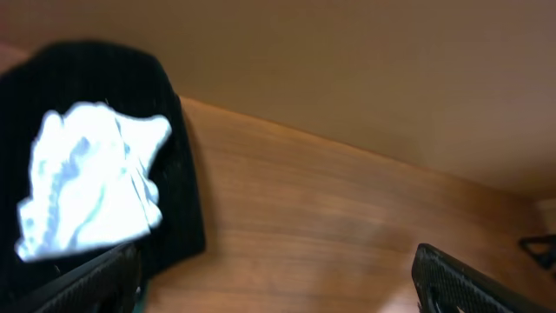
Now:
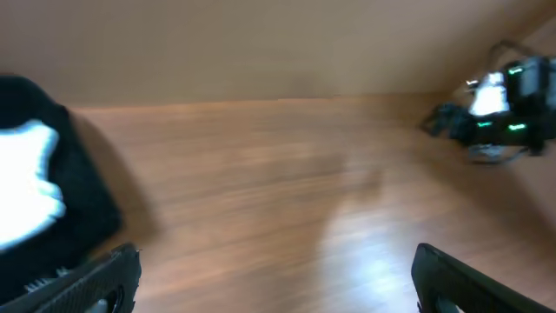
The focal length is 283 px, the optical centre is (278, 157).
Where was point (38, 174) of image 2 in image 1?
[144, 170]
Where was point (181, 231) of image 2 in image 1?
[239, 263]
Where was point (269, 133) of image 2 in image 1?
[349, 184]
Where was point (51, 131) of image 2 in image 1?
[168, 125]
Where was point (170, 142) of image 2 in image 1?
[254, 160]
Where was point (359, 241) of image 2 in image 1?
out of view
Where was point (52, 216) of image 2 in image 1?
[149, 226]
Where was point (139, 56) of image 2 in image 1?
[265, 71]
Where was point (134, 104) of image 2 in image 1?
[231, 109]
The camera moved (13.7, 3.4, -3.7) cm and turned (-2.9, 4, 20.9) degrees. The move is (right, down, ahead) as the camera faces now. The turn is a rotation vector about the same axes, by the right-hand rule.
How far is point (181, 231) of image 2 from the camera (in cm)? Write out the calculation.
Same point in image 1: (239, 263)
Lens distortion: small
Without the rotation = (239, 263) rotated by (2.9, -4, -20.9) degrees = (258, 258)
Disparity in x = 258 - 181 = 77 px
Pixels from centre = 258 - 278 = -20 px
Depth = (focal length * move right - pixels from centre * move ahead) / disparity = (283 * 13.7 - (-20) * (-3.7)) / 77 = (3877.1 - 74) / 77 = 3803.1 / 77 = 49.4 cm
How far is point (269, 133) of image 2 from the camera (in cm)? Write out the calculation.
Same point in image 1: (349, 184)
Lens distortion: small
Without the rotation = (349, 184) rotated by (2.9, -4, -20.9) degrees = (331, 147)
Disparity in x = 331 - 269 = 62 px
Pixels from centre = 331 - 278 = 53 px
Depth = (focal length * move right - pixels from centre * move ahead) / disparity = (283 * 13.7 - 53 * (-3.7)) / 62 = (3877.1 - (-196.1)) / 62 = 4073.2 / 62 = 65.7 cm
